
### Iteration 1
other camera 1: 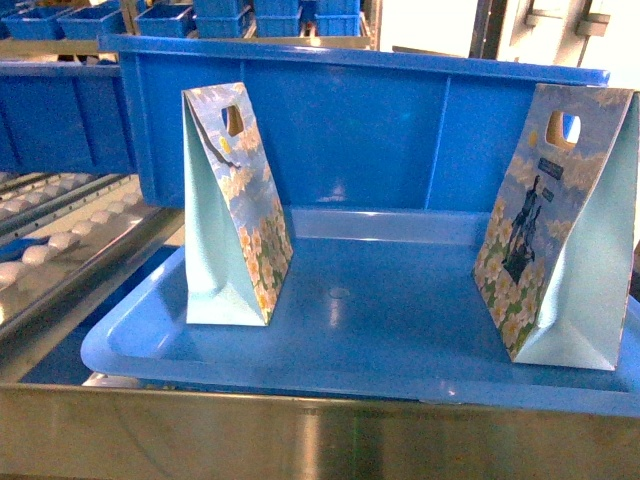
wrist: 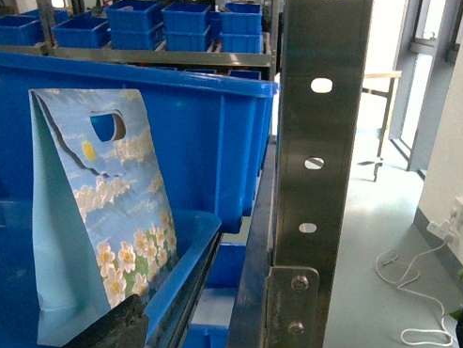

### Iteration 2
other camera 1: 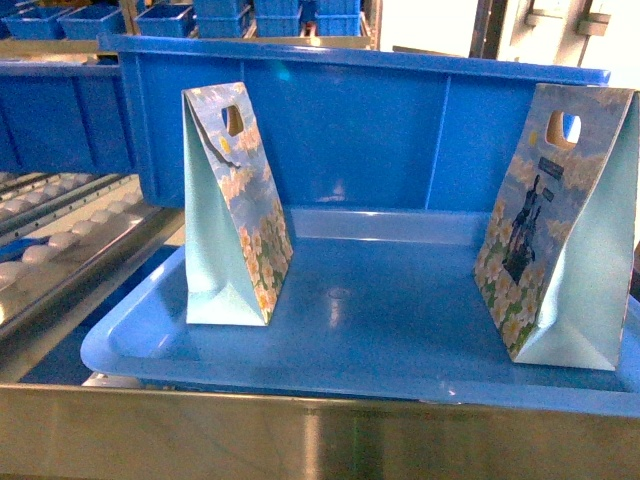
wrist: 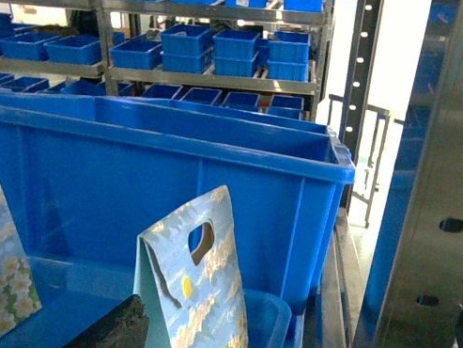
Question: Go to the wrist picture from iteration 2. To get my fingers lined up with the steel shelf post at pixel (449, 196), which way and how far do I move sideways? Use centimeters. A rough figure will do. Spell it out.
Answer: Right eight centimetres

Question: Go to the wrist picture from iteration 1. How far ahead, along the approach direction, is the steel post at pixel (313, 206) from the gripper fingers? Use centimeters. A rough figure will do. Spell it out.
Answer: Sixteen centimetres

